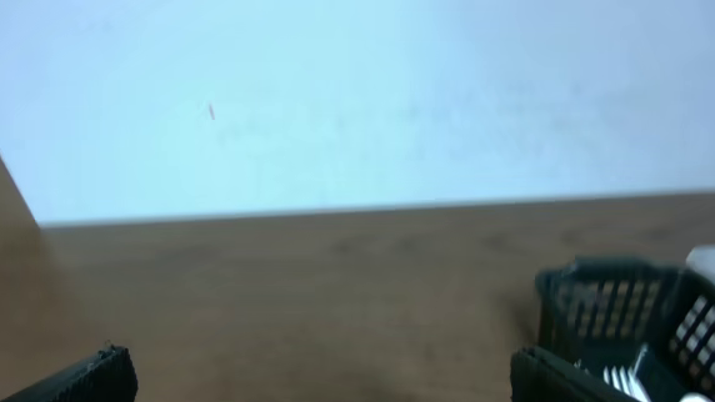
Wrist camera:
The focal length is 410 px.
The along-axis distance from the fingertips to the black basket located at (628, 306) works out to 20.9 centimeters.
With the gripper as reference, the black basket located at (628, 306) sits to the right.
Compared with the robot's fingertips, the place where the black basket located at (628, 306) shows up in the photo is higher.
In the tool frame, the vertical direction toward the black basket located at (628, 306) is down.
